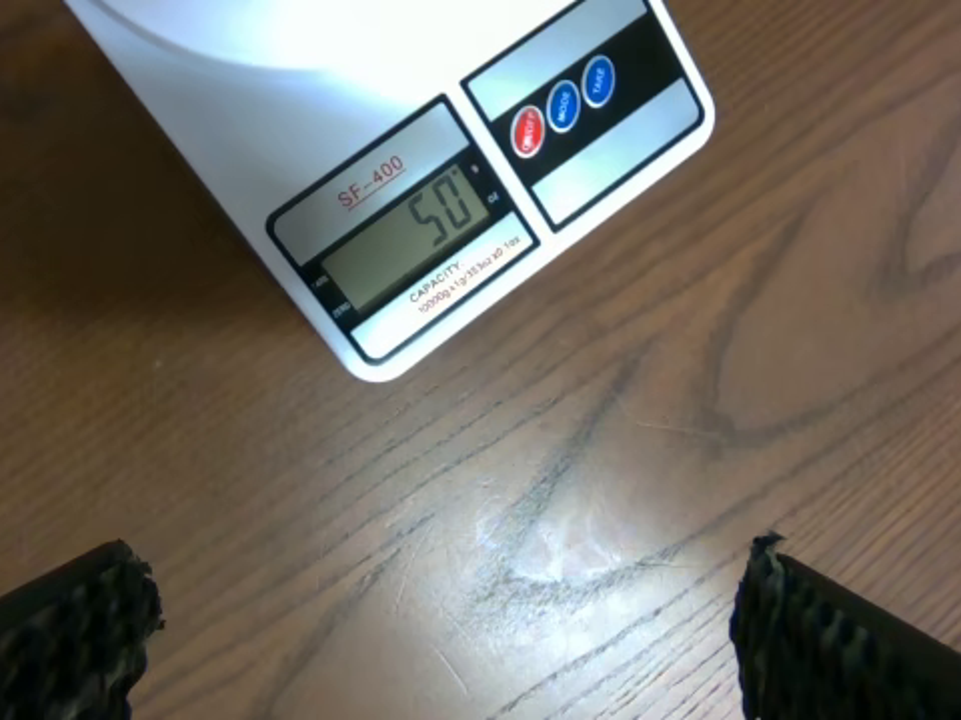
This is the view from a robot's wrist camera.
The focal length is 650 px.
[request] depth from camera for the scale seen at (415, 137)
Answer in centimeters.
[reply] ~19.6 cm
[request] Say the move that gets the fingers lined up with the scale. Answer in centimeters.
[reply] 1.0 cm to the left, 4.7 cm up
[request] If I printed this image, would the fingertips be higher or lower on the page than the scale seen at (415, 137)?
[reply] lower
